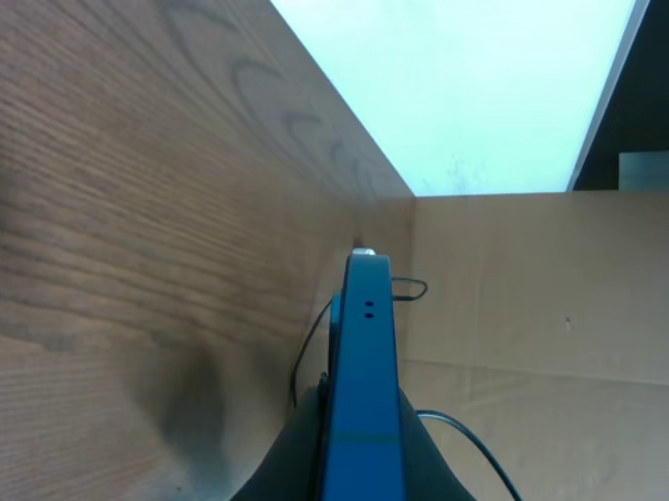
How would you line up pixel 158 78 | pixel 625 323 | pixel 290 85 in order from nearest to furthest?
pixel 158 78
pixel 290 85
pixel 625 323

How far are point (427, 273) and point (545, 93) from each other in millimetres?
578

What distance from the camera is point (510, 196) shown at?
3.490 ft

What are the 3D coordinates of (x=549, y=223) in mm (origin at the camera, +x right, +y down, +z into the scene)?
(496, -63, 1015)

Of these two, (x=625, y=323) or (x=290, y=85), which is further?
(x=625, y=323)

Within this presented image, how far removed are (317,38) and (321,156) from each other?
146 mm

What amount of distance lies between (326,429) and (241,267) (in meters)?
0.379

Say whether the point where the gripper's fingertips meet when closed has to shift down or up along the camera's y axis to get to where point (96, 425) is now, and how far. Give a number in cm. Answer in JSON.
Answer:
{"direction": "down", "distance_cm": 7.7}

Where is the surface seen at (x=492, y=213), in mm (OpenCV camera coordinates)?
(383, -89, 1076)

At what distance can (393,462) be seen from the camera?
0.209 feet

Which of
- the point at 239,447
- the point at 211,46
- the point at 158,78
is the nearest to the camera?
the point at 158,78

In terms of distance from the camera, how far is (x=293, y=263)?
544 millimetres

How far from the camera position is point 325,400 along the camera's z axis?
8.7 cm

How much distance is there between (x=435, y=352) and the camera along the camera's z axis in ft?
3.491

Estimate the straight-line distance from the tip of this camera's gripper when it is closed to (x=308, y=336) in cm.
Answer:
49.8

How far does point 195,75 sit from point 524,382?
915 mm

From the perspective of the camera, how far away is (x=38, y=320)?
25.6 cm

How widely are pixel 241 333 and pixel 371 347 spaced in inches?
14.66

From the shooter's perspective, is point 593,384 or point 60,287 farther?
point 593,384

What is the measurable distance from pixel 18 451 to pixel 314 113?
18.36 inches

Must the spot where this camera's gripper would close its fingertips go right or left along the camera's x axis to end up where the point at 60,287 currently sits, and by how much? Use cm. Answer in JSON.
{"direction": "left", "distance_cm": 16.2}

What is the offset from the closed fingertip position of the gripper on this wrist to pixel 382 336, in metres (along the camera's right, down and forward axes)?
(0.006, -0.016, -0.003)

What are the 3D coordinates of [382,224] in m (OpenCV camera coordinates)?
(0.096, -0.051, 0.897)

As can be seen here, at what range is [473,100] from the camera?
65.3 cm

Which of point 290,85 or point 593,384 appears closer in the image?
point 290,85

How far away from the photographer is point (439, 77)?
598mm

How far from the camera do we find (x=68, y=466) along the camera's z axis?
275mm
